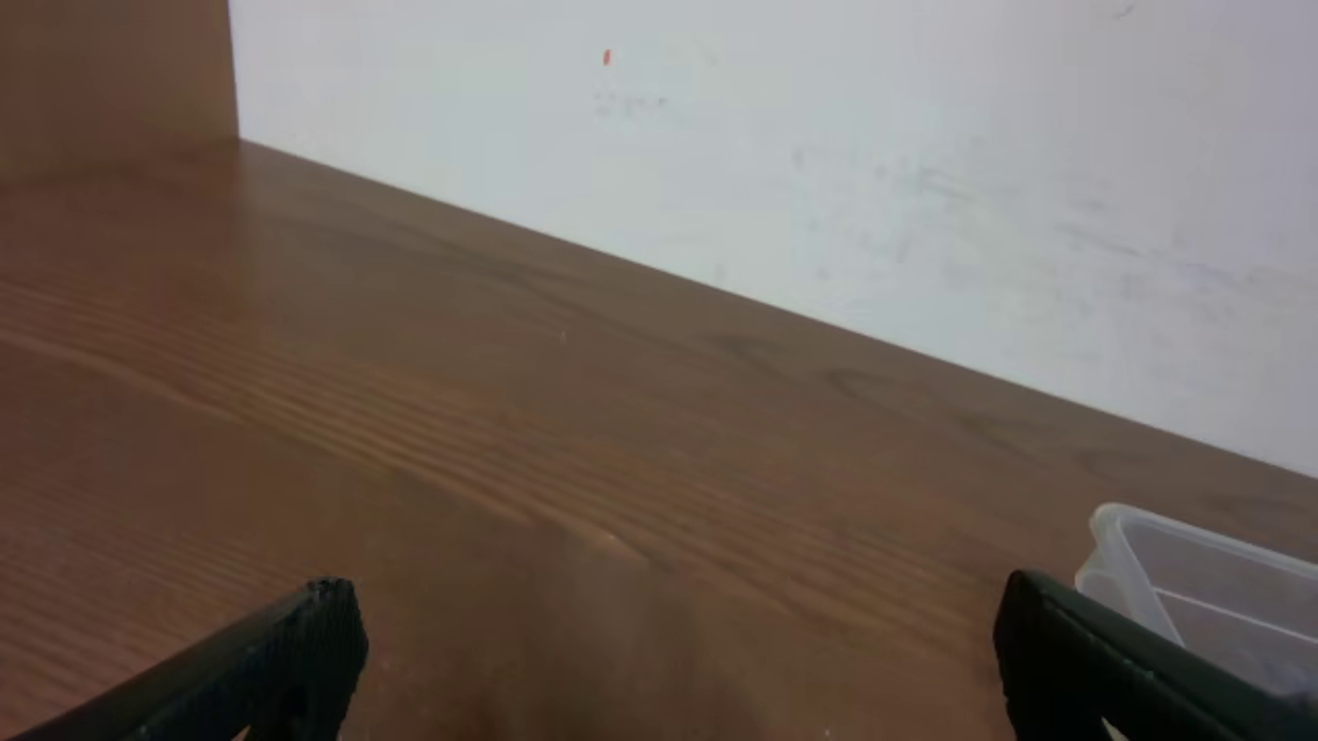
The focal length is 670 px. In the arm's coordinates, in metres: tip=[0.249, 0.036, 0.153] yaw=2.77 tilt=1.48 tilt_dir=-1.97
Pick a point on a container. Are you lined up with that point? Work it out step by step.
Container: pixel (1209, 589)
Where the gripper would land if lowered vertically: below the picture
Gap right in the picture ≈ 0.265 m
Gap up in the picture ≈ 0.130 m
Picture right, in the arm's axes = (cos(yaw), sin(yaw)) = (cos(2.77), sin(2.77)) = (-0.932, 0.363)
Picture up, in the arm's axes = (-sin(yaw), cos(yaw)) = (-0.363, -0.932)
Move = gap right × picture right + gap up × picture up = 0.265 × (-0.932, 0.363) + 0.130 × (-0.363, -0.932) = (-0.294, -0.025) m
Target = tip + move = (0.249, 0.036) + (-0.294, -0.025) = (-0.045, 0.011) m
Length of the move = √((-0.294)² + (-0.025)²) = 0.295 m
Lined up (within 0.02 m)? 0.295 ≥ 0.02, so no
